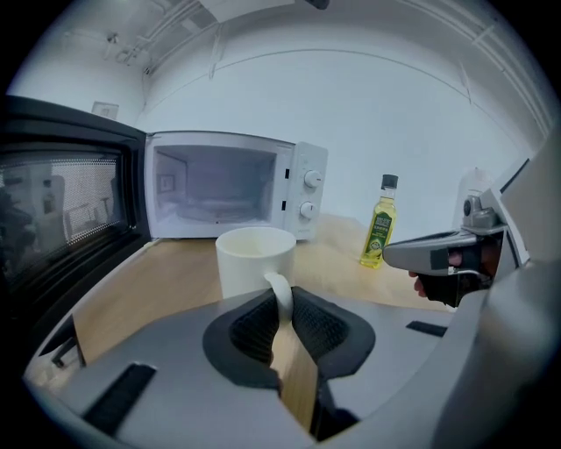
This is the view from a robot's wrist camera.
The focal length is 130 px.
Query: Tell me whether the point at x=387, y=235 is closer to the camera than the point at x=377, y=117. Return JSON.
Result: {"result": true}
Query: Which is nearer in depth, the point at x=357, y=233 or the point at x=274, y=103? Return JSON.
Result: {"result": "point at x=357, y=233"}
Query: Compute the depth of the point at x=185, y=237 in camera coordinates. Answer in m. No need to be exact. Return JSON.
Result: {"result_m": 0.27}
Query: If you measured straight from the point at x=274, y=103 to the point at x=185, y=237 with a ruler, what would you get in m? No need to be exact. Return JSON.
Result: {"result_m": 1.09}
Query: Could you check if the point at x=301, y=172 is closer to the camera than 0.6 metres? Return JSON.
Result: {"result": true}
